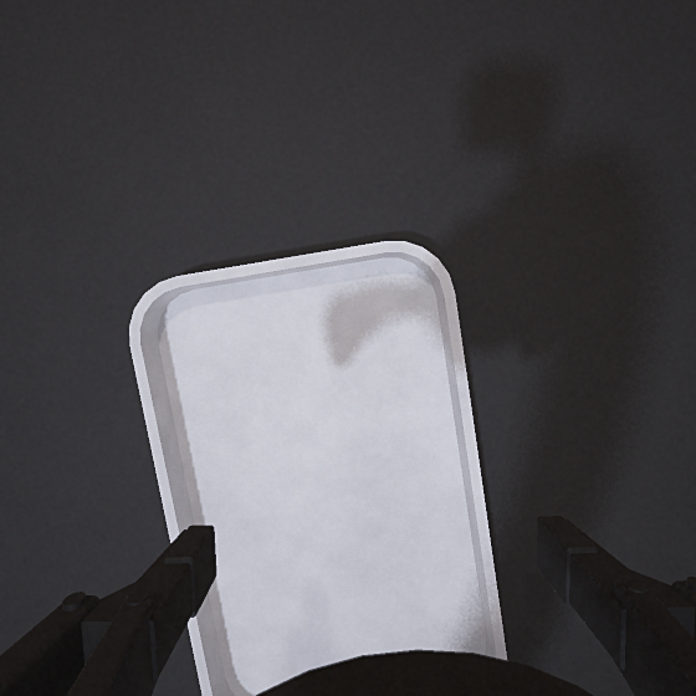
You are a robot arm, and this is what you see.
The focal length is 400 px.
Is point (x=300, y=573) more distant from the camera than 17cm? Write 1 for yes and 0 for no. 1
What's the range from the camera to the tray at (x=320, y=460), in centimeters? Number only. 26.6
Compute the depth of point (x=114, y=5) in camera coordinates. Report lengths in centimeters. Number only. 24.7
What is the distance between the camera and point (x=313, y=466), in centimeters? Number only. 26.6
